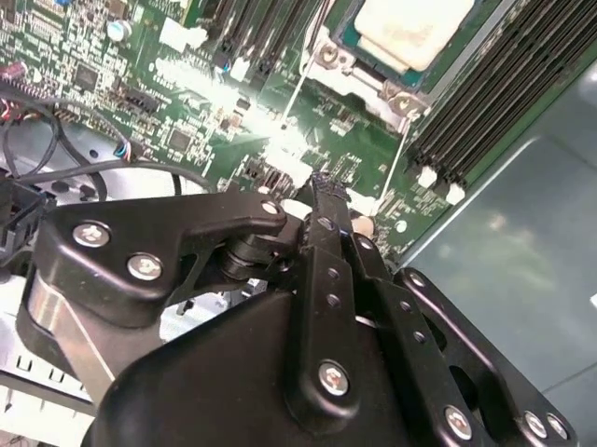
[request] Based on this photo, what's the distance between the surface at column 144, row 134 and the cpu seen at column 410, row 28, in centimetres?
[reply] ~15.5 cm
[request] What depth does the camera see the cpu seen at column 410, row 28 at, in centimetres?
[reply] Its depth is about 17.0 cm.
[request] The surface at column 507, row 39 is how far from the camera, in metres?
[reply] Close to 0.176 m.
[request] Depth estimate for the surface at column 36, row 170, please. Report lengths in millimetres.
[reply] The camera is 219 mm from the surface at column 36, row 170.
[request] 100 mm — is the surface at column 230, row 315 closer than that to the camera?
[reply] yes
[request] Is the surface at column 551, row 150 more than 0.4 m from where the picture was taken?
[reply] no
